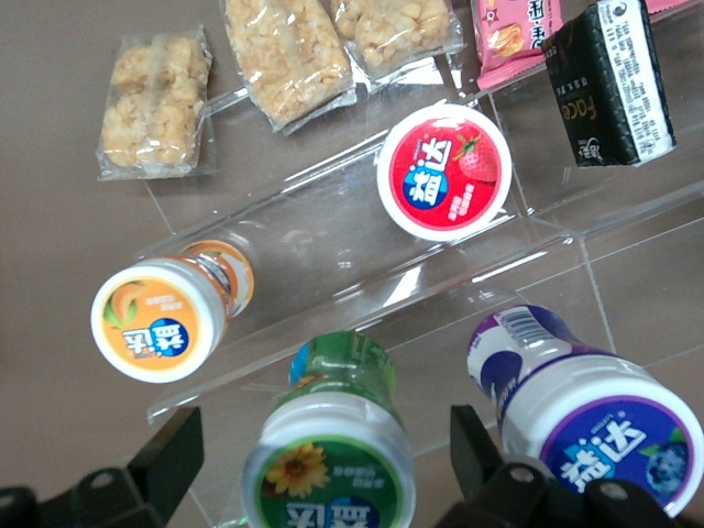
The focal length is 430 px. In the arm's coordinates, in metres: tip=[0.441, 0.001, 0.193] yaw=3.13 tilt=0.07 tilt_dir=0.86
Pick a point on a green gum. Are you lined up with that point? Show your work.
Green gum: at (329, 444)
Going straight down, the gripper lands at: (330, 410)
Gap right in the picture ≈ 0.003 m
Gap up in the picture ≈ 0.005 m (measured parallel to the ground, though from here the point appears below the landing spot)
Picture right, in the arm's axes = (cos(yaw), sin(yaw)) = (cos(3.13), sin(3.13)) = (-1.000, 0.012)
Picture up, in the arm's axes = (-sin(yaw), cos(yaw)) = (-0.012, -1.000)
Move = gap right × picture right + gap up × picture up = 0.003 × (-1.000, 0.012) + 0.005 × (-0.012, -1.000) = (-0.003, -0.005) m
Target = tip + move = (0.441, 0.001) + (-0.003, -0.005) = (0.438, -0.004) m
Length of the move = √((-0.003)² + (-0.005)²) = 0.006 m
Lined up (within 0.02 m)? 0.006 < 0.02, so yes
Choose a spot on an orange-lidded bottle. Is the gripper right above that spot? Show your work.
Orange-lidded bottle: at (166, 315)
Going straight down, the gripper lands at: (330, 410)
Gap right in the picture ≈ -0.074 m
Gap up in the picture ≈ 0.026 m
Picture right, in the arm's axes = (cos(yaw), sin(yaw)) = (cos(3.13), sin(3.13)) = (-1.000, 0.012)
Picture up, in the arm's axes = (-sin(yaw), cos(yaw)) = (-0.012, -1.000)
Move = gap right × picture right + gap up × picture up = -0.074 × (-1.000, 0.012) + 0.026 × (-0.012, -1.000) = (0.074, -0.027) m
Target = tip + move = (0.441, 0.001) + (0.074, -0.027) = (0.515, -0.026) m
Length of the move = √(0.074² + (-0.027)²) = 0.079 m
Lined up (within 0.02 m)? 0.079 ≥ 0.02, so no
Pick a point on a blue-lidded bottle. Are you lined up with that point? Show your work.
Blue-lidded bottle: at (587, 411)
Going straight down, the gripper lands at: (330, 410)
Gap right in the picture ≈ 0.078 m
Gap up in the picture ≈ 0.015 m
Picture right, in the arm's axes = (cos(yaw), sin(yaw)) = (cos(3.13), sin(3.13)) = (-1.000, 0.012)
Picture up, in the arm's axes = (-sin(yaw), cos(yaw)) = (-0.012, -1.000)
Move = gap right × picture right + gap up × picture up = 0.078 × (-1.000, 0.012) + 0.015 × (-0.012, -1.000) = (-0.078, -0.014) m
Target = tip + move = (0.441, 0.001) + (-0.078, -0.014) = (0.363, -0.013) m
Length of the move = √((-0.078)² + (-0.014)²) = 0.079 m
Lined up (within 0.02 m)? 0.079 ≥ 0.02, so no
